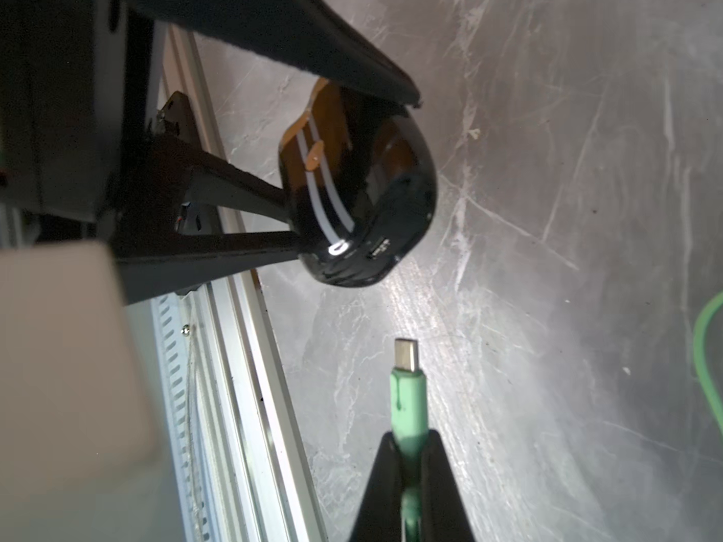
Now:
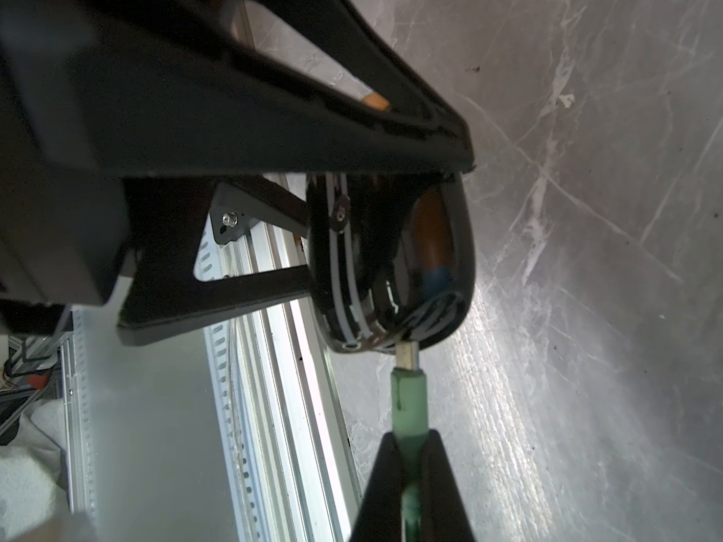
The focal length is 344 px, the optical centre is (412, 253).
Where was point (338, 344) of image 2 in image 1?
moved
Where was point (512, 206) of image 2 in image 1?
[441, 225]
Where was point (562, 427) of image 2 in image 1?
[501, 417]
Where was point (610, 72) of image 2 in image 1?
[504, 109]
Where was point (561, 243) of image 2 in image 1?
[482, 250]
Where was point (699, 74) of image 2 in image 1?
[567, 105]
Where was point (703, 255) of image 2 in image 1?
[590, 245]
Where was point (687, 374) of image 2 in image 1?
[593, 347]
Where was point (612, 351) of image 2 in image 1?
[533, 338]
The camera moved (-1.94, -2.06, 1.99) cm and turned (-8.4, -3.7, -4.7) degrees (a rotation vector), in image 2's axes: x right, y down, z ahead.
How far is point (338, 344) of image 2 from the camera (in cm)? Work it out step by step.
Same point in image 1: it moved, so can't triangulate
Depth ≈ 9.9 cm
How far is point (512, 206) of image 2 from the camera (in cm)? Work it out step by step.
Same point in image 1: (441, 225)
Lens distortion: small
Corrected for the turn = (441, 225) rotated by (8.4, 3.7, 4.7) degrees = (469, 176)
Parallax in x = 469 - 512 = -43 px
Pixels from centre = 469 - 412 = 57 px
Depth = (focal length · move right - pixels from centre · move ahead) / parallax = (344 · (-1.94) - 57 · 1.99) / (-43) = (-667.36 - 113.43) / (-43) = -780.79 / (-43) = 18.2 cm
